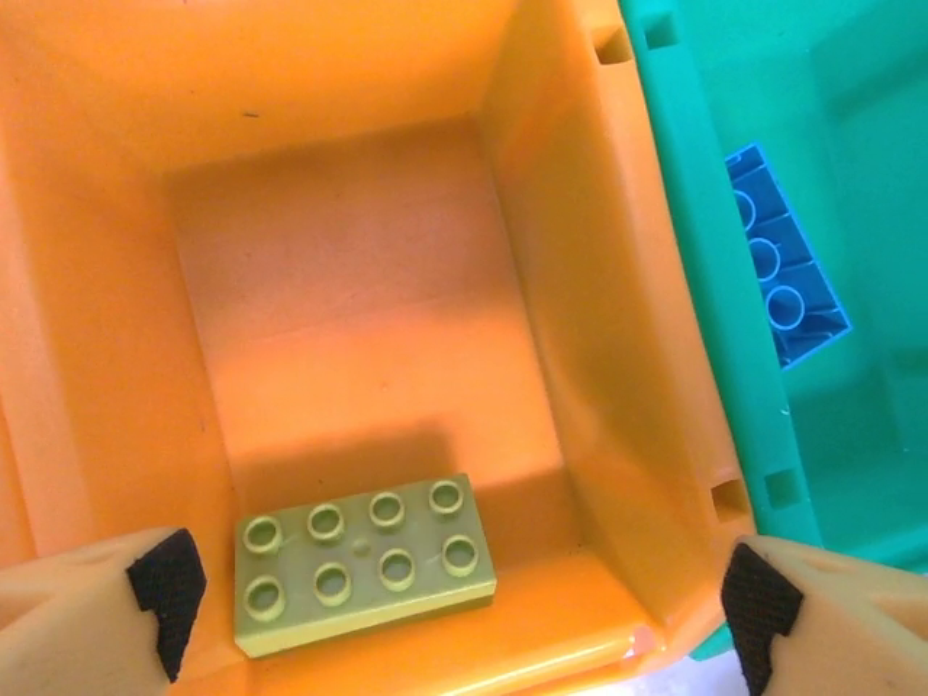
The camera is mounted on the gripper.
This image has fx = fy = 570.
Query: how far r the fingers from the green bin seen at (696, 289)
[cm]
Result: It measures 6.6 centimetres.
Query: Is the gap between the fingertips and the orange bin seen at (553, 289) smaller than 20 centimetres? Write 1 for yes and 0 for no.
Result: 1
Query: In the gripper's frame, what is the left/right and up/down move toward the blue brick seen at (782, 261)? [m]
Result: The gripper should go 0.097 metres to the right and 0.022 metres up.
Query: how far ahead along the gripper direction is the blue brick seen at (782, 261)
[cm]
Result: Still 9.6 centimetres.
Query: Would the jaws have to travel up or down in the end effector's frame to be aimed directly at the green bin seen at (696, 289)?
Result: For pointing at the green bin seen at (696, 289), the required vertical shift in the gripper's own frame is up.
